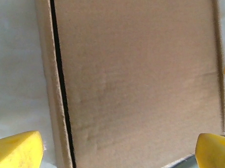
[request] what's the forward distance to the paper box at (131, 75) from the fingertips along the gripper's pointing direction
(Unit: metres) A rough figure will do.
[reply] About 0.05 metres.
